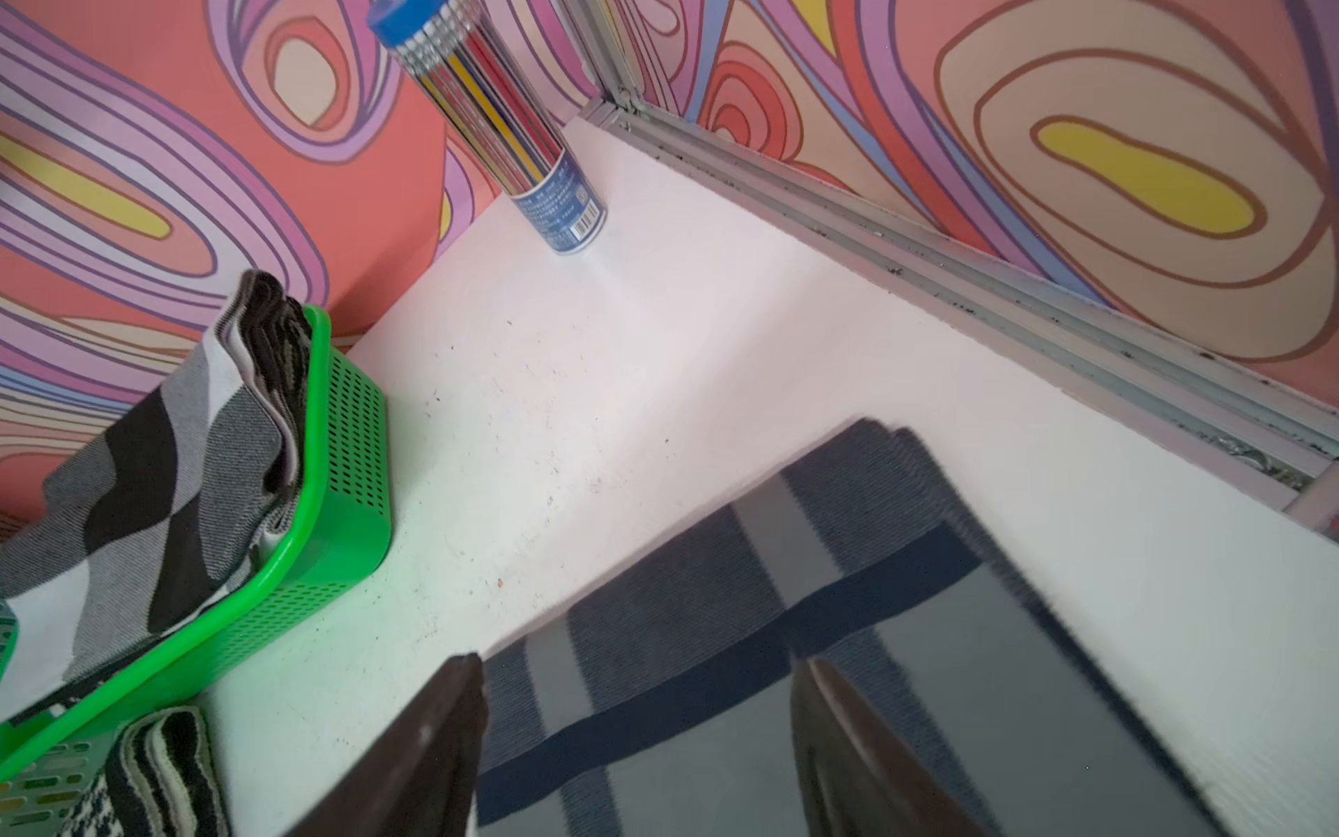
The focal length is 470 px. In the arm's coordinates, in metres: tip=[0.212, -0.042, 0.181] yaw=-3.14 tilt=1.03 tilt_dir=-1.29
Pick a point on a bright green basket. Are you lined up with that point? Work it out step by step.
Bright green basket: pixel (332, 547)
Going straight down, the gripper lands at: (795, 694)
Error right in the image ≈ -0.305 m
Error up in the image ≈ 0.084 m
Image right, in the arm's axes = (cos(yaw), sin(yaw)) = (cos(-3.14), sin(-3.14)) = (-1.000, -0.002)
Image up, in the arm's axes = (-sin(yaw), cos(yaw)) = (0.002, -1.000)
Move = error right × image right + error up × image up = -0.305 × (-1.000, -0.002) + 0.084 × (0.002, -1.000) = (0.305, -0.083) m
Target = tip + move = (0.212, -0.042) + (0.305, -0.083) = (0.517, -0.125) m
Length of the move = √(0.305² + (-0.083)²) = 0.316 m
Lined up (within 0.02 m)? 0.316 ≥ 0.02, so no
